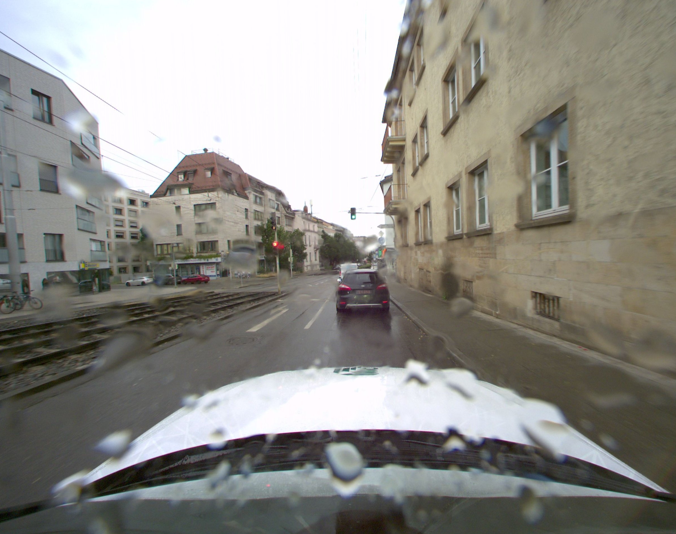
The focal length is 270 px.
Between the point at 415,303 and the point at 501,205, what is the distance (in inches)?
193

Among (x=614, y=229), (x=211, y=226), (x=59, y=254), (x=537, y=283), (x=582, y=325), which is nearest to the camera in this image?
(x=614, y=229)

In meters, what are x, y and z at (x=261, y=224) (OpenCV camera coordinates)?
(-14.65, -8.18, 53.23)

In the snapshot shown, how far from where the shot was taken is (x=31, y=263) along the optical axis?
74.7 feet

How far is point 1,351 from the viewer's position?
614 cm

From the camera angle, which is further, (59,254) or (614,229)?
(59,254)

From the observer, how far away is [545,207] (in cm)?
521

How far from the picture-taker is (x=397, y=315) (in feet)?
27.4

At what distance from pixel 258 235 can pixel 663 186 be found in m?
56.9

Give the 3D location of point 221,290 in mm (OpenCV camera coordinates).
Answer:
(-10146, 1980, 24510)

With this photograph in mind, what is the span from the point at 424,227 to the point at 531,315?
8.41 meters

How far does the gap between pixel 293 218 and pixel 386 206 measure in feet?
183

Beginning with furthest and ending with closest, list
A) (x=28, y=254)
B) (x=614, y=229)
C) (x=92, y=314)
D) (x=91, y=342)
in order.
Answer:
(x=28, y=254), (x=92, y=314), (x=91, y=342), (x=614, y=229)

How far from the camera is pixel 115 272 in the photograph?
65.7 m

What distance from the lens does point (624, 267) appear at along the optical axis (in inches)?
130

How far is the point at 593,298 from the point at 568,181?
181 cm

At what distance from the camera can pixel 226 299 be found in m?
15.5

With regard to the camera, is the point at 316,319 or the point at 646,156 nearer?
the point at 646,156

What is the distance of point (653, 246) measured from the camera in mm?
2931

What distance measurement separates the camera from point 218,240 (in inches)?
1835

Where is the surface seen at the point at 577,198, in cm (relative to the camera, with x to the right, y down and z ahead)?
(366, -103, 395)

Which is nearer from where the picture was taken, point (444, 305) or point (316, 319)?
point (316, 319)

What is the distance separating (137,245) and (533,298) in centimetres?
8065
